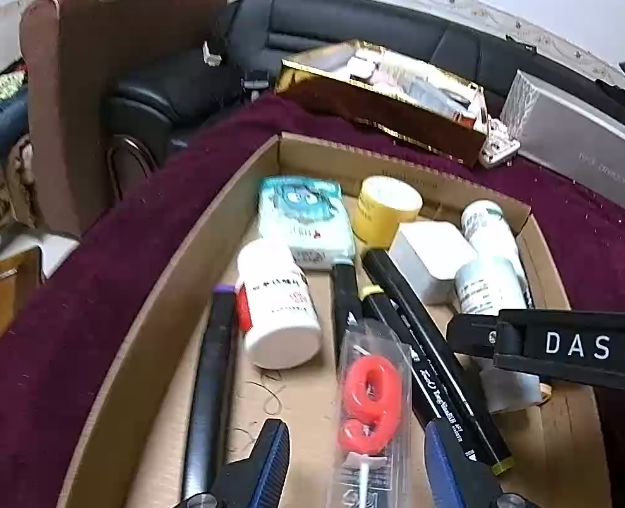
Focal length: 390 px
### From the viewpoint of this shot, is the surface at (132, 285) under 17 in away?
Yes

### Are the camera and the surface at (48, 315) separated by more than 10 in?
No

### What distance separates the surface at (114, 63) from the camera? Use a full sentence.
The picture puts the surface at (114, 63) at a depth of 40.9 in.

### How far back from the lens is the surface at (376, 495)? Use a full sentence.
In this image, the depth of the surface at (376, 495) is roughly 4.6 in.

